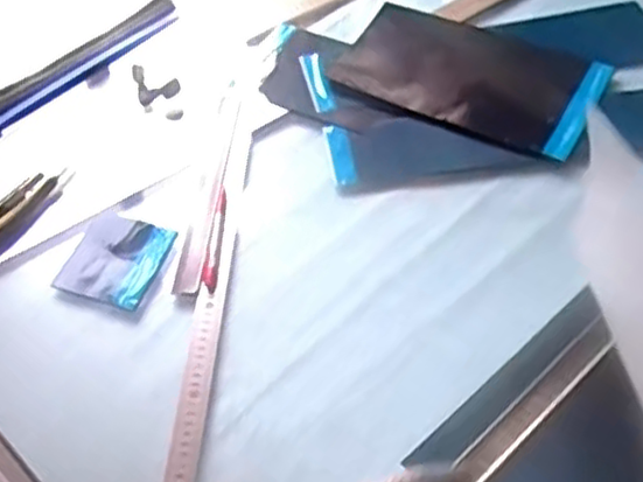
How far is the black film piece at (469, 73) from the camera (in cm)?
94.1
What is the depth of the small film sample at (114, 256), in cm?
81.0
